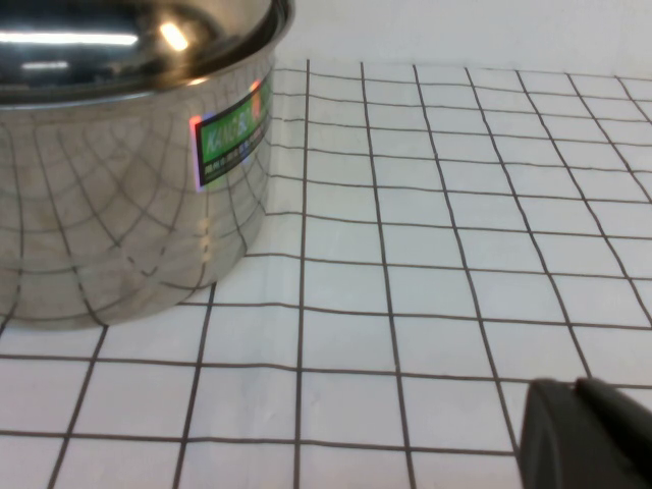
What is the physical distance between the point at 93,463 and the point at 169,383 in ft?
0.151

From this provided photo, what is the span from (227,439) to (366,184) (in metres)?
0.207

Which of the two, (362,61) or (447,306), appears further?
(362,61)

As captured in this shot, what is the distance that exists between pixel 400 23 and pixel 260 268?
296 mm

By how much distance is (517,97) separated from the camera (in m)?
0.528

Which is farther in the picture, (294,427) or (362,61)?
(362,61)

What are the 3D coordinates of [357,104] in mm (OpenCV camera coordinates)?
(26, -122, 492)

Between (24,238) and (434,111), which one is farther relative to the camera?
(434,111)

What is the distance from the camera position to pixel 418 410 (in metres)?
0.284

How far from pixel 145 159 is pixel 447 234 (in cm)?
20.0

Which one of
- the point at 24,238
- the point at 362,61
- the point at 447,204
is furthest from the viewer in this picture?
the point at 362,61

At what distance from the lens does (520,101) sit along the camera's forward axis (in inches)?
20.62

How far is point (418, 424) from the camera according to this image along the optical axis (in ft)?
0.914

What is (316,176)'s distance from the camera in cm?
41.3

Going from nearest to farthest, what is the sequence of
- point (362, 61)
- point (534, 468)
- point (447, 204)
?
point (534, 468), point (447, 204), point (362, 61)

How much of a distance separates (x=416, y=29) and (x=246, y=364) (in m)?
0.363

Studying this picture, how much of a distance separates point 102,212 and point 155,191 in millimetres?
23

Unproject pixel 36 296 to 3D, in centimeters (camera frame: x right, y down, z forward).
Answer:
(-13.5, 1.8, 29.2)

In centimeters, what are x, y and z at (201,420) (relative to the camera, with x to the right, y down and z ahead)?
(-5.3, 7.0, 26.9)

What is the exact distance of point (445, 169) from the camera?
435 millimetres

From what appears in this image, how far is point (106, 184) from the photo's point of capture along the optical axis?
0.820 feet

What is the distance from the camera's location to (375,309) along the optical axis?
32.8 cm

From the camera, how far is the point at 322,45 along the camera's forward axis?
1.766ft
